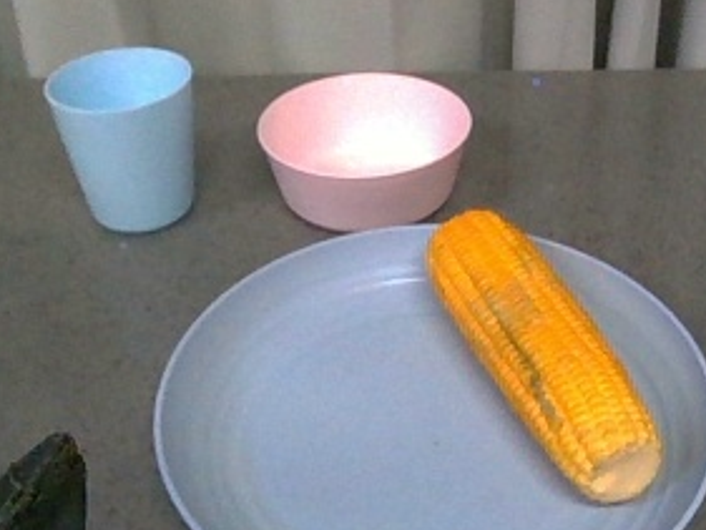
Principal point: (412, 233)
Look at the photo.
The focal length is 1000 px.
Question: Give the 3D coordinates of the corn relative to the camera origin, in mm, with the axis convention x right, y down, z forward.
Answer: (40, 29, 420)

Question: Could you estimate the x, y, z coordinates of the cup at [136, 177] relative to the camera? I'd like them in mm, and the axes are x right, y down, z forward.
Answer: (-145, -30, 528)

